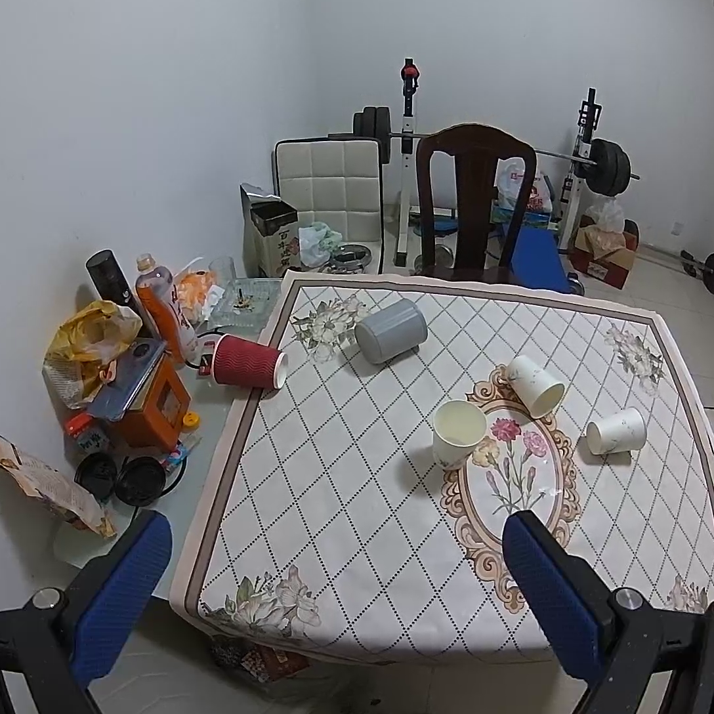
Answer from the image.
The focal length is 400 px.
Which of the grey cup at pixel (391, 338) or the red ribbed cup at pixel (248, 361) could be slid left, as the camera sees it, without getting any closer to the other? The red ribbed cup
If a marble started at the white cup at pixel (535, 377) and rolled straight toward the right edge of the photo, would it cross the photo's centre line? No
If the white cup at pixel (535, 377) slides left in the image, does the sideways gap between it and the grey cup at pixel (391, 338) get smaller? Yes
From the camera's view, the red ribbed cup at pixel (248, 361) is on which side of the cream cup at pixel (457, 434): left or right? Left
